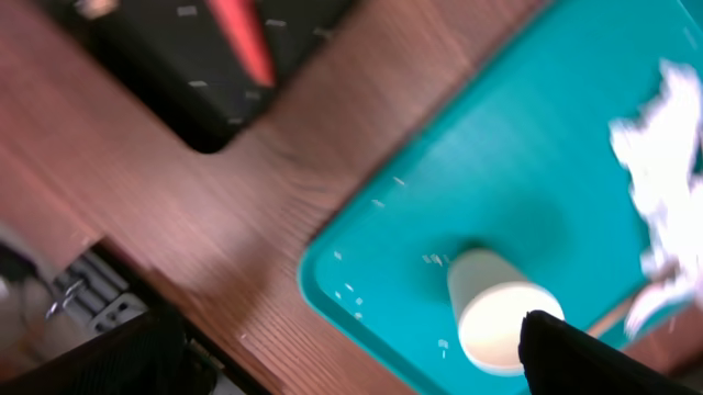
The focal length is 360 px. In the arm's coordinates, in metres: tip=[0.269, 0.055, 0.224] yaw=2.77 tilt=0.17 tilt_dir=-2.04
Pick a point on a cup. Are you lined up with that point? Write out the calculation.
Cup: at (494, 295)
Going straight down, the gripper lands at: (346, 163)
Gap right in the picture ≈ 0.108 m
Gap up in the picture ≈ -0.078 m
Picture right, in the arm's axes = (cos(yaw), sin(yaw)) = (cos(2.77), sin(2.77)) = (-0.932, 0.363)
Picture up, in the arm's axes = (-sin(yaw), cos(yaw)) = (-0.363, -0.932)
Move = gap right × picture right + gap up × picture up = 0.108 × (-0.932, 0.363) + (-0.078) × (-0.363, -0.932) = (-0.072, 0.112) m
Goal = tip + move = (0.269, 0.055) + (-0.072, 0.112) = (0.197, 0.167) m
Distance to move = √((-0.072)² + 0.112²) = 0.133 m
Lined up (within 0.02 m)? 0.133 ≥ 0.02, so no
